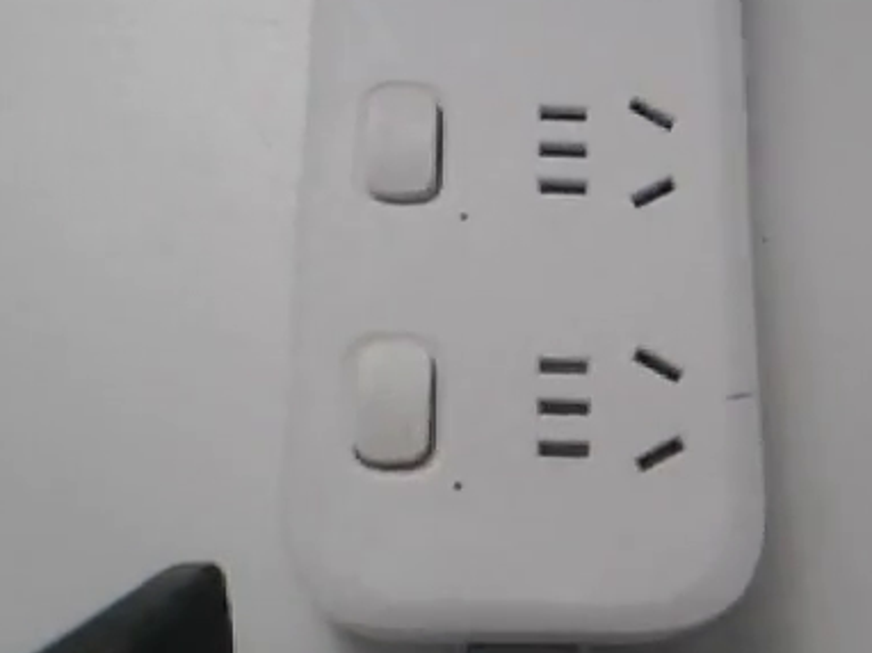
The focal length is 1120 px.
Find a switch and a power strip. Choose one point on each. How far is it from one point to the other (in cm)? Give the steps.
Switch: at (396, 402), depth ≈ 16.8 cm
Power strip: at (535, 350), depth ≈ 17.2 cm
Gap in the image plane ≈ 2.2 cm
Depth gap = 17.2 - 16.8 = 0.4 cm
Total distance = √(gap in the image plane² + depth gap²) = √(2.2² + 0.4²) = 2.2 cm
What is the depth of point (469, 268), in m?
0.17
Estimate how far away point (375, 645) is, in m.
0.18
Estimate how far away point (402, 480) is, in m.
0.17
